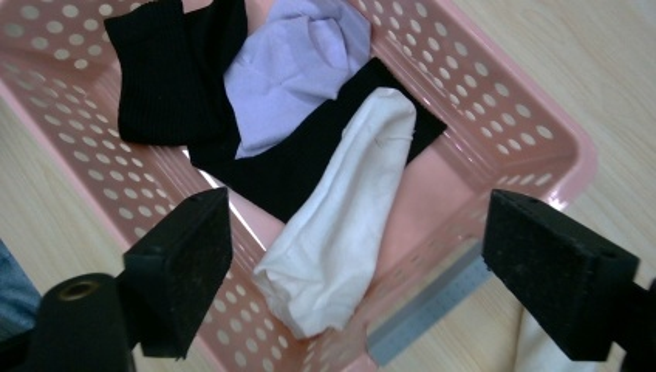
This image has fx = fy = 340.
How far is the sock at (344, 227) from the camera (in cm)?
23.2
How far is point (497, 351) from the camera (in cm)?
23.1
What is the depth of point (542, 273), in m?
0.076
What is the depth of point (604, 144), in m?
0.228
